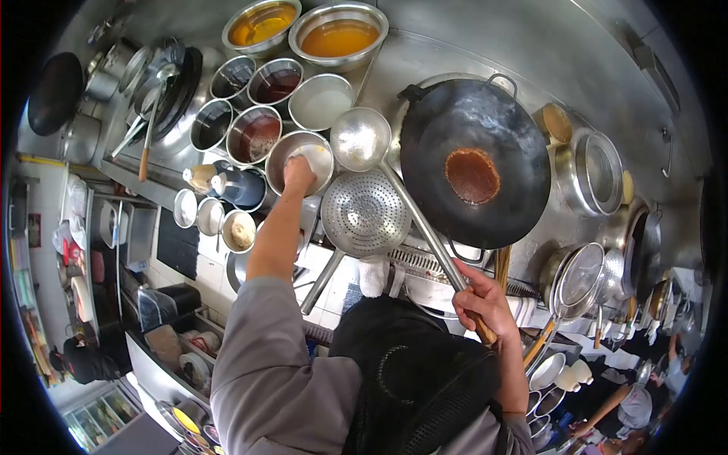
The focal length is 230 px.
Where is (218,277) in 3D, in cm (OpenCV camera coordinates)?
(-116.7, 41.6, 158.7)

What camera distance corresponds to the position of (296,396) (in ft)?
0.510

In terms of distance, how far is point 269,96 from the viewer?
1832 mm

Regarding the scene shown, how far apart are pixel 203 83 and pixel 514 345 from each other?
47.43 inches

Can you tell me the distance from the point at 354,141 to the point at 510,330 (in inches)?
19.12

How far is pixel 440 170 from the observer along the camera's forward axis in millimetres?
604

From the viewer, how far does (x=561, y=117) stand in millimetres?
524

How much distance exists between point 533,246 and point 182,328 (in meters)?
2.129

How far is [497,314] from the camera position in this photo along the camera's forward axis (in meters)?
0.301

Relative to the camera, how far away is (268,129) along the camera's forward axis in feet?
1.946

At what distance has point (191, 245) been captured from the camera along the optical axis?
4.888ft

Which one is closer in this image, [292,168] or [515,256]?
[292,168]

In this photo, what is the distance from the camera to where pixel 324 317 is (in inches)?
57.99

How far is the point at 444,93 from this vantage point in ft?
1.693

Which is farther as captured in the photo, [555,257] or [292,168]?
[555,257]

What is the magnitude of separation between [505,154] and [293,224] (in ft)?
2.004

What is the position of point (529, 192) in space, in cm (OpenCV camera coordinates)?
(47.6, -9.5, 54.3)

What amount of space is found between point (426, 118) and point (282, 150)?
1.280ft

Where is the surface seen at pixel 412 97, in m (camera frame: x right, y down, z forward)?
(0.137, -0.356, 0.567)

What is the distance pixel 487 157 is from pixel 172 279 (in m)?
2.283
